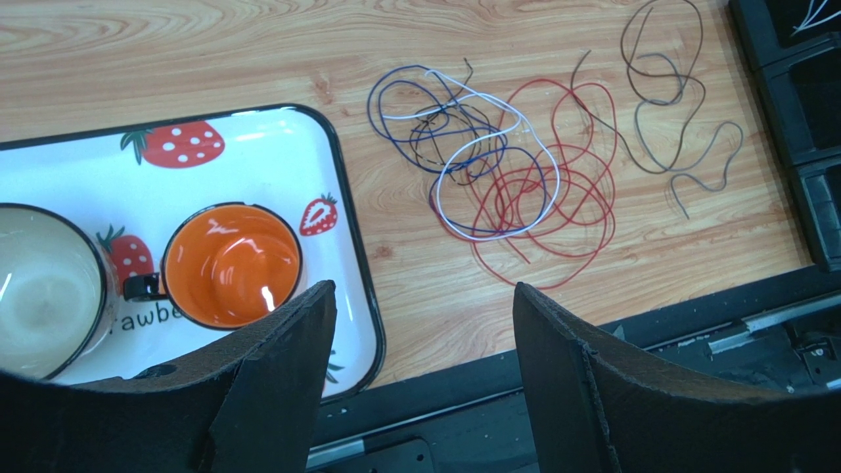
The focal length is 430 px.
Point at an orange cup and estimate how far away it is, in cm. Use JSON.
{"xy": [232, 264], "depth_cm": 35.6}
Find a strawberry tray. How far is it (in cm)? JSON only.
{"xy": [286, 148], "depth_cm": 39.2}
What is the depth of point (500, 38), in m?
0.464
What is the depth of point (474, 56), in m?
0.454
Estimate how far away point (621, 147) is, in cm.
46.7
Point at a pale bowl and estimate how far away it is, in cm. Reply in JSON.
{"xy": [40, 291], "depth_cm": 32.6}
